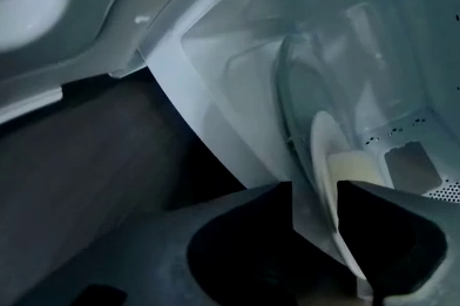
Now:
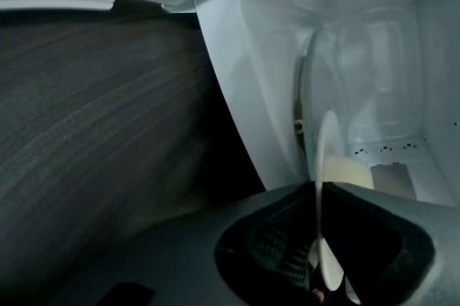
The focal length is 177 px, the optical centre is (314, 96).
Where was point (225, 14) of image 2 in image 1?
[173, 59]
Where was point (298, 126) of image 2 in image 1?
[290, 140]
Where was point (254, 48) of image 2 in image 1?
[211, 84]
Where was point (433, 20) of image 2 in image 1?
out of view
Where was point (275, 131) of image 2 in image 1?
[261, 160]
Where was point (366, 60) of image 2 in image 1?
[351, 48]
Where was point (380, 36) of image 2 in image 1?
[358, 20]
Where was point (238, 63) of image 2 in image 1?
[201, 104]
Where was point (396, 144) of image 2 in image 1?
[404, 123]
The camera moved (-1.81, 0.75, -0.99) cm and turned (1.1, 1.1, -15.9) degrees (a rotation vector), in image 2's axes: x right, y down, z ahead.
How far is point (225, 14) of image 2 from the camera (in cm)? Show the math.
In image 1: (173, 59)
Lens distortion: too large to triangulate
Estimated depth ≈ 8.4 cm
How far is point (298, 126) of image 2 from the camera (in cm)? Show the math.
In image 1: (290, 140)
Lens distortion: small
Corrected for the turn = (290, 140) rotated by (-1.1, -1.1, 15.9) degrees = (275, 135)
Shift in x = 275 − 298 = -23 px
Pixels from centre = 275 − 314 = -39 px
Depth = (focal length × move right − pixels from centre × move ahead) / shift = (177 × (-1.81) − (-39) × (-0.99)) / (-23) = (-320.37 − 38.61) / (-23) = -358.98 / (-23) = 15.6 cm
